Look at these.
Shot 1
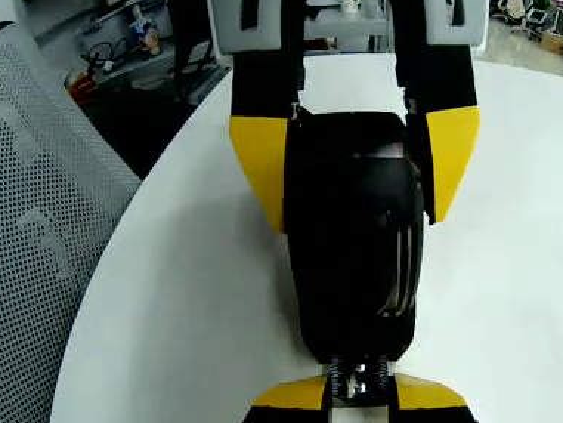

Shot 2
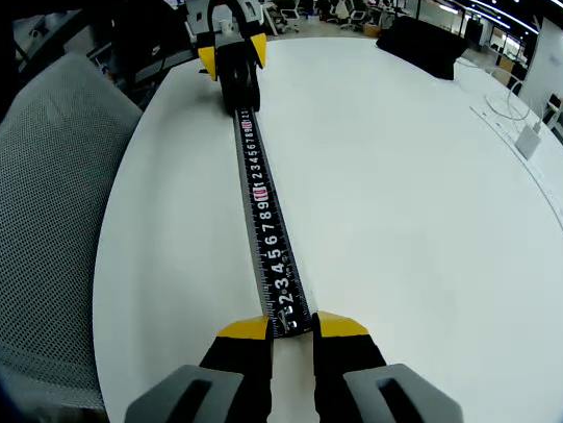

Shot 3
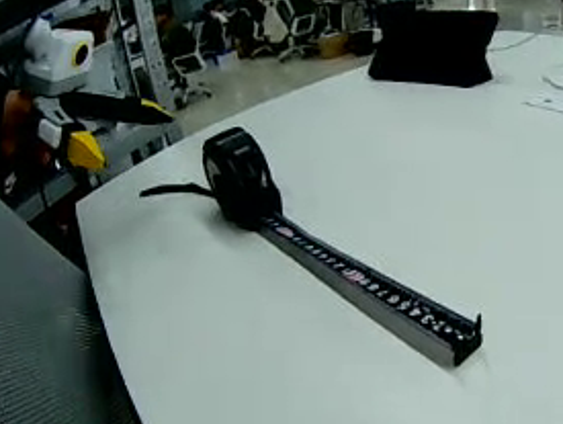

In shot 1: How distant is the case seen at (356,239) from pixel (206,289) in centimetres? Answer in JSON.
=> {"estimate_cm": 10.9}
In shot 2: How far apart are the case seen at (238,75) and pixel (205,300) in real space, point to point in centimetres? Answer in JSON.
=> {"estimate_cm": 22.7}
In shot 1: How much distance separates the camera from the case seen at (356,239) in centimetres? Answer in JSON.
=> {"estimate_cm": 8.6}
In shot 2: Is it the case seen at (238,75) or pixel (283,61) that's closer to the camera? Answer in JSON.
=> {"estimate": "case seen at (238,75)"}
